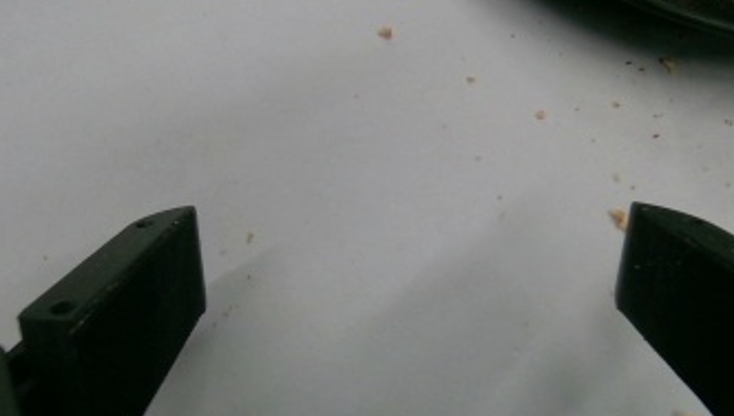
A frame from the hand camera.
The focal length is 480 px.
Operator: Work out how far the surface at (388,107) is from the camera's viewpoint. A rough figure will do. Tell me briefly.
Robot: Roughly 14 cm from the viewpoint.
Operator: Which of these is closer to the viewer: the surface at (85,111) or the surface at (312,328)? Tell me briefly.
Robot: The surface at (312,328).
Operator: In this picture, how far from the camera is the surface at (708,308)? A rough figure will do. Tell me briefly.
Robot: About 7 cm.
